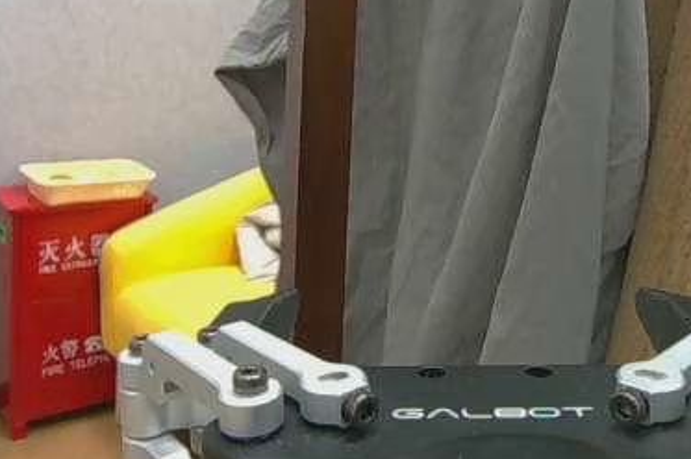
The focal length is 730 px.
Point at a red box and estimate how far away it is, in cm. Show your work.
Pixel: (65, 300)
Edges: (73, 202), (75, 413)
Size in pixels = sqrt((75 - 73)**2 + (413 - 202)**2) = 211 px
Physical size ~ 49.9 cm
Distance from the camera = focal length * physical size / size in pixels = 730 * 49.9 / 211 = 172.6 cm
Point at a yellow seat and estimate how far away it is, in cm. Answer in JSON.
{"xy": [186, 267], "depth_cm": 168.9}
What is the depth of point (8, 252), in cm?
159.1
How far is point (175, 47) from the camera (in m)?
2.128
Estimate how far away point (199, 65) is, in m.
2.171
